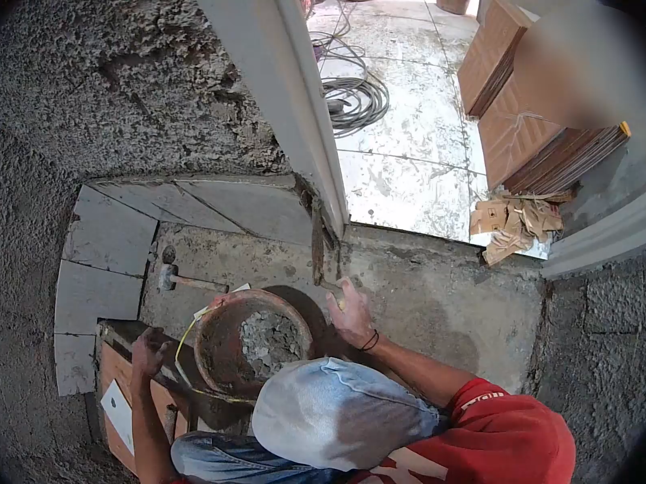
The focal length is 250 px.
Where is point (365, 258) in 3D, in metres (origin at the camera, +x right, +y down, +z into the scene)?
(0.121, 0.047, 0.702)

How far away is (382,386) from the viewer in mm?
275

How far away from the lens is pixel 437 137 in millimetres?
634

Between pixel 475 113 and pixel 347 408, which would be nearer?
pixel 347 408

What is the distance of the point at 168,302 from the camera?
81.4 centimetres

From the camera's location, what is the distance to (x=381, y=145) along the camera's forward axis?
25.72 inches

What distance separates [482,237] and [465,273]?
0.439 ft

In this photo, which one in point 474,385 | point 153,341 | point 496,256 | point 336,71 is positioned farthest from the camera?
point 336,71

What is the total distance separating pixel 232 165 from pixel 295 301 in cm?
52.0

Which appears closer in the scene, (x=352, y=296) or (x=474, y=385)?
(x=474, y=385)

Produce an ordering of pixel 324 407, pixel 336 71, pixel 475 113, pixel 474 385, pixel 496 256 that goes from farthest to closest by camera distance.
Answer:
pixel 336 71
pixel 475 113
pixel 496 256
pixel 474 385
pixel 324 407

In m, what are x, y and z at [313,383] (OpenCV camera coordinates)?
(-0.008, 0.143, 0.223)

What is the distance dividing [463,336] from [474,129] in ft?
2.085

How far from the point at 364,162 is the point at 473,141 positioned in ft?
1.209

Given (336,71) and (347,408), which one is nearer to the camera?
(347,408)

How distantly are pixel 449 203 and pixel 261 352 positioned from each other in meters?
0.649

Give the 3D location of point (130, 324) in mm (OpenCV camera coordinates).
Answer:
(-811, 346, 772)

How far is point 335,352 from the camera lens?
0.663 meters

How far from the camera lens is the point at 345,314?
447 mm

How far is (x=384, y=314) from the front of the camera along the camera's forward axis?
0.655 metres

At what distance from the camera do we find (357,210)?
615 mm

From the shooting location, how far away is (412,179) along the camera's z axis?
24.11 inches

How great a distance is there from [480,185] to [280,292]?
2.232 ft
